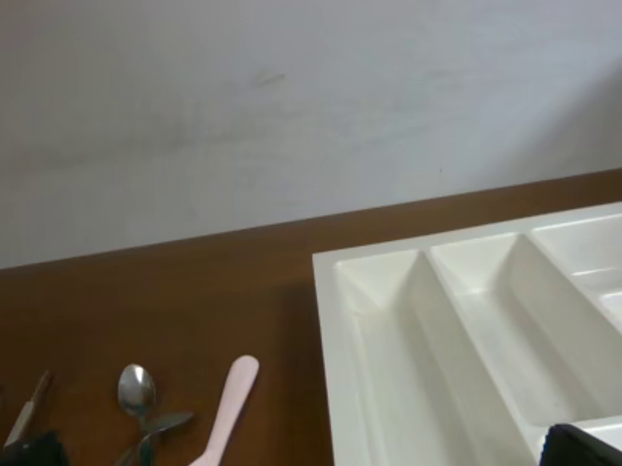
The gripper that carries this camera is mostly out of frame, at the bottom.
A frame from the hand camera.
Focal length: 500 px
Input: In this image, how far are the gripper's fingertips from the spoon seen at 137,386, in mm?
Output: 304 millimeters
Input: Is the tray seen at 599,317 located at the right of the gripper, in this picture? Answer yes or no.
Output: yes
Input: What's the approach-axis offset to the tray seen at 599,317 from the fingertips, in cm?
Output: 19.9 centimeters
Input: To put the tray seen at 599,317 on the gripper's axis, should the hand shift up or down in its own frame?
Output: down
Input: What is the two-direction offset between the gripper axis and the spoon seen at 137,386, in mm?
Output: left by 126 millimeters and down by 162 millimeters
